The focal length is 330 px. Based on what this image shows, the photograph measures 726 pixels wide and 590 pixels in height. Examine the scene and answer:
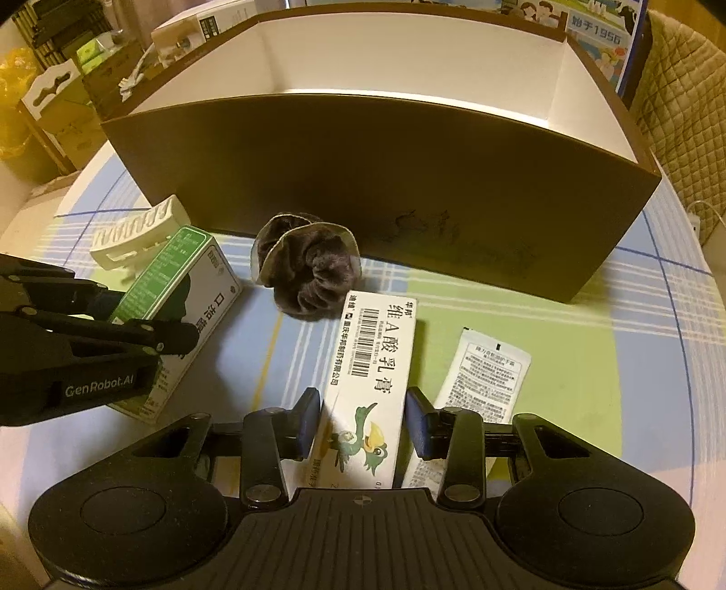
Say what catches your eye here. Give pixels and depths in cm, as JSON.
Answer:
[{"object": "dark velvet scrunchie", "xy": [308, 268], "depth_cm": 18.4}, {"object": "brown box", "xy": [386, 181], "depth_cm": 16.3}, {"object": "white ointment box", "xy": [376, 363], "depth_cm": 14.8}, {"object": "white sachet", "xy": [485, 376], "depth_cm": 17.7}]

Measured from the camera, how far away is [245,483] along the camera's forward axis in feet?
0.197

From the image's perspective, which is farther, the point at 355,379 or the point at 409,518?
the point at 355,379

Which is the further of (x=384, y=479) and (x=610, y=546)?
(x=384, y=479)

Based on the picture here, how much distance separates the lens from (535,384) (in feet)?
0.587

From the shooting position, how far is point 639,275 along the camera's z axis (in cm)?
20.5

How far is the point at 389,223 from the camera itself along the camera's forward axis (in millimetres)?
190

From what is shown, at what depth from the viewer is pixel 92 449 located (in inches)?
6.80

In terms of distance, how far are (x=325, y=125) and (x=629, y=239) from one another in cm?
26.1

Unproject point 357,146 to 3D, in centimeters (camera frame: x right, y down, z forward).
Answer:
(-0.3, -8.0, 14.7)

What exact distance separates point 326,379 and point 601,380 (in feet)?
0.566

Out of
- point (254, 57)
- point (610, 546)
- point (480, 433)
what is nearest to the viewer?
point (610, 546)

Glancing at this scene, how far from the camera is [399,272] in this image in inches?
8.76

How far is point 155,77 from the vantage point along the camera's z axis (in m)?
0.191

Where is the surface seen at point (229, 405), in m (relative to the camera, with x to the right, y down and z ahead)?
(-0.080, 0.054, 0.187)

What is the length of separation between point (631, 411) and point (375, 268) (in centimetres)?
19.8

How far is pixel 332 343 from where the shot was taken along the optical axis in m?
0.202

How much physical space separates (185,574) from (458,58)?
40.6 centimetres
